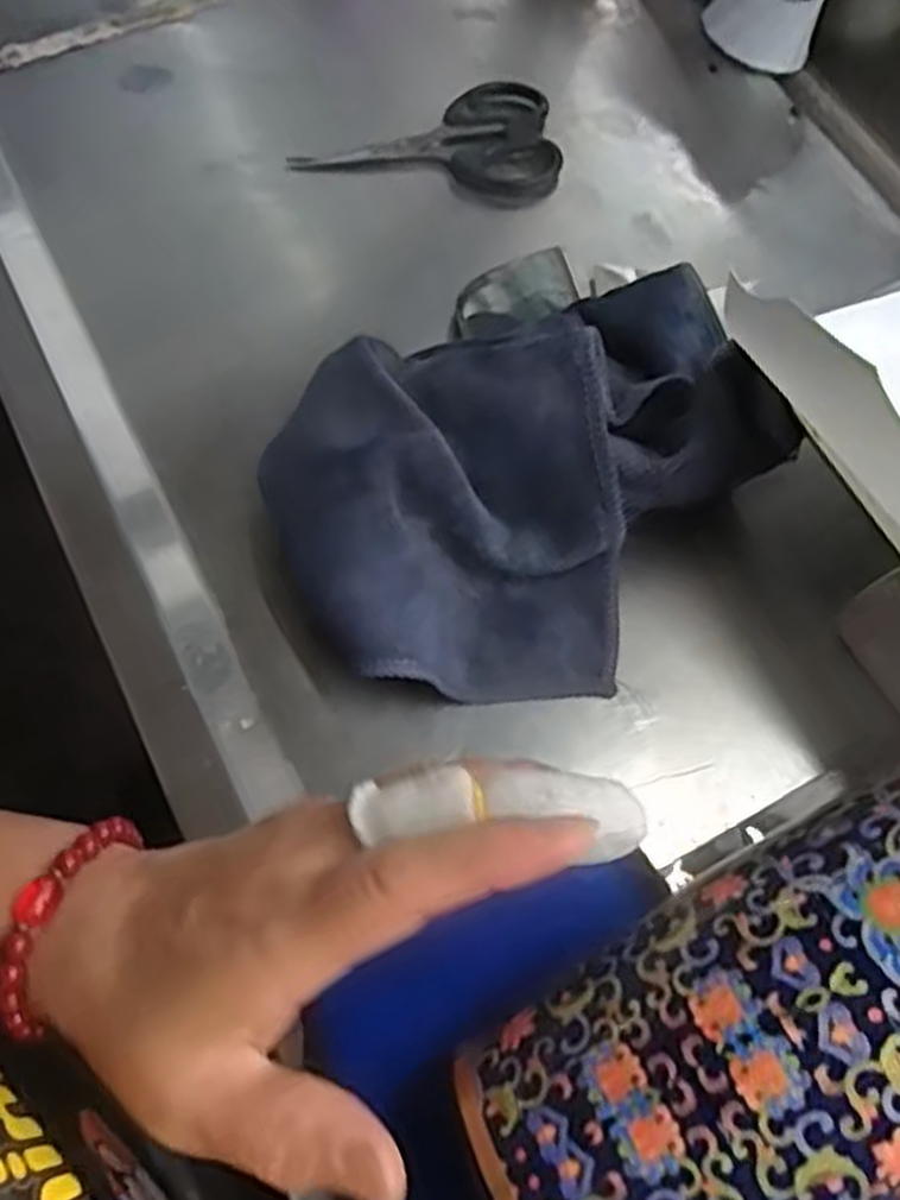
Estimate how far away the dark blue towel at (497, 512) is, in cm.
37.1
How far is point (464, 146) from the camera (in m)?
0.477
